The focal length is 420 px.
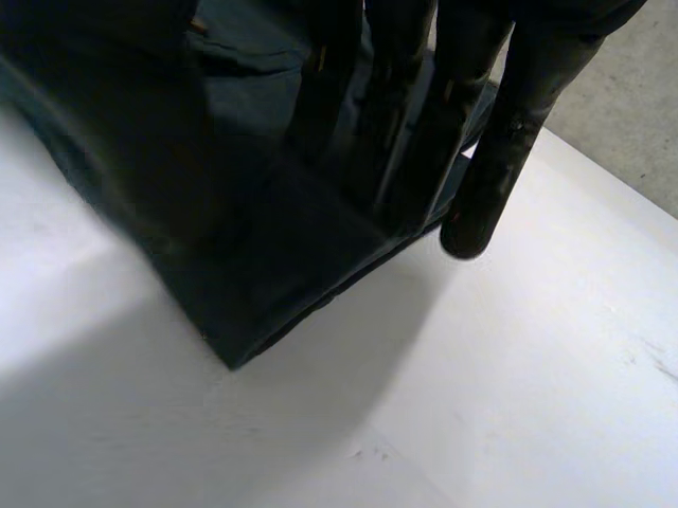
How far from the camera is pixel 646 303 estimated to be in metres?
0.266

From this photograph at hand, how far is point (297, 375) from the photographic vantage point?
0.121m

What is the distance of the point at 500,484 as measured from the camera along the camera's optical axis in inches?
4.95

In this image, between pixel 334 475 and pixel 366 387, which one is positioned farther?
pixel 366 387

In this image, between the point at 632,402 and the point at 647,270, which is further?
the point at 647,270

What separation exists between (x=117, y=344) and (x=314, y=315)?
59 mm

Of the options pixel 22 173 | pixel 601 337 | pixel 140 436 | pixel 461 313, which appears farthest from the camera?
pixel 601 337

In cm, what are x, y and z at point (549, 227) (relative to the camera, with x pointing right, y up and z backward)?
(14.8, 1.6, -28.7)

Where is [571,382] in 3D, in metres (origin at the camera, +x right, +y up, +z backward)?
(0.100, -0.056, -0.176)

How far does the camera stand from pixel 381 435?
120 mm

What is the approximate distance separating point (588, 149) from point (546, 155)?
0.148 meters

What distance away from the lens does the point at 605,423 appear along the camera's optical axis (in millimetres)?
166

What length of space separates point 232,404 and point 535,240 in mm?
219

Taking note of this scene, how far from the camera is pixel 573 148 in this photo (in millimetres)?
534

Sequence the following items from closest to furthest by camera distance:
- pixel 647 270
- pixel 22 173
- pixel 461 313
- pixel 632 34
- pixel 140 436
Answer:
pixel 140 436 → pixel 22 173 → pixel 461 313 → pixel 647 270 → pixel 632 34

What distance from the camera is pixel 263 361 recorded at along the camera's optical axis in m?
0.119

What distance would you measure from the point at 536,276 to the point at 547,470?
11.5 cm

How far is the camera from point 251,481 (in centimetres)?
9.7

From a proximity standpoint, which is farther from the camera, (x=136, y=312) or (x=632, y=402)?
(x=632, y=402)

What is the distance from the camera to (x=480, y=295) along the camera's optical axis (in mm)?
192

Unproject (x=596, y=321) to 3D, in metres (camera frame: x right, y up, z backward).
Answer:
(0.140, -0.038, -0.222)

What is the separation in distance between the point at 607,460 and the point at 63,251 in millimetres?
196

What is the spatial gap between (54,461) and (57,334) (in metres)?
0.030
